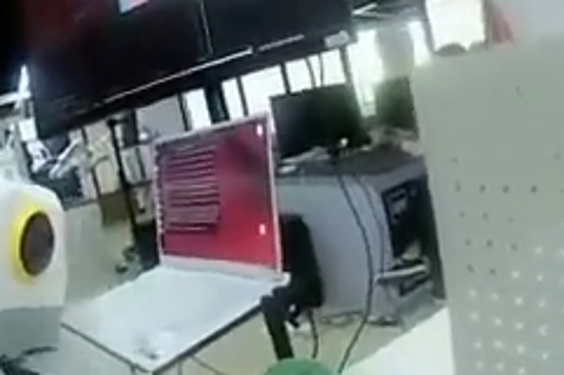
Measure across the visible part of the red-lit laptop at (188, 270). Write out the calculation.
Physical size: about 38.6 cm
Opposite edges: (139, 366), (267, 120)
Apparent size = sqrt((267 - 139)^2 + (366 - 120)^2) = 277 px
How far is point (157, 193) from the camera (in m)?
0.946
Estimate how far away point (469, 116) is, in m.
0.400
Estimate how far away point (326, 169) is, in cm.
278.0
